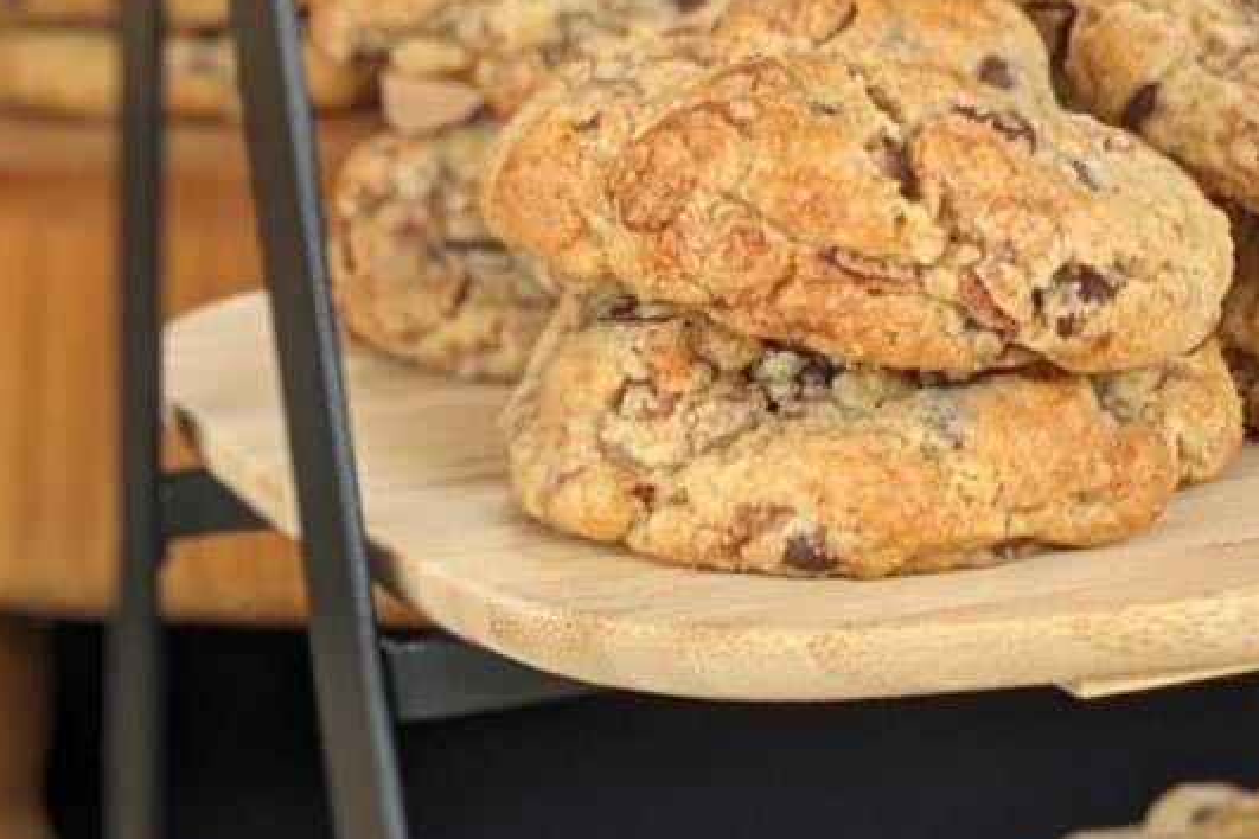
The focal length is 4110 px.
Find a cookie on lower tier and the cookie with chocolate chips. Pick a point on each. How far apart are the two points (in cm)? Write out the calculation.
Cookie on lower tier: pixel (840, 449), depth ~ 51.5 cm
Cookie with chocolate chips: pixel (866, 186), depth ~ 51.4 cm
Offset in the image plane ~ 3.3 cm
Depth offset = 51.5 - 51.4 = 0.1 cm
Total distance = sqrt(offset in the image plane**2 + depth offset**2) = sqrt(3.3**2 + 0.1**2) = 3.3 cm
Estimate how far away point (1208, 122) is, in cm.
53.9
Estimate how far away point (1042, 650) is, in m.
0.492
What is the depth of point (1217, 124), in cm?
53.8
